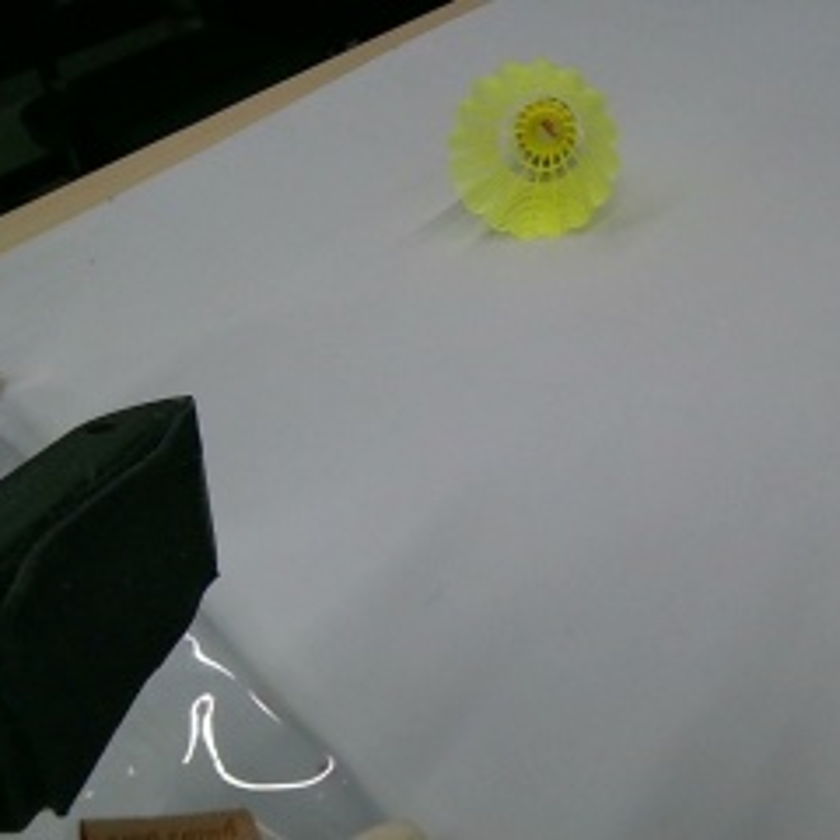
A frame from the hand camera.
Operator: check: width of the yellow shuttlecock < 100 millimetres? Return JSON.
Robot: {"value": true}
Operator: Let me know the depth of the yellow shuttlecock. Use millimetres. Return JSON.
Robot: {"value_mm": 292}
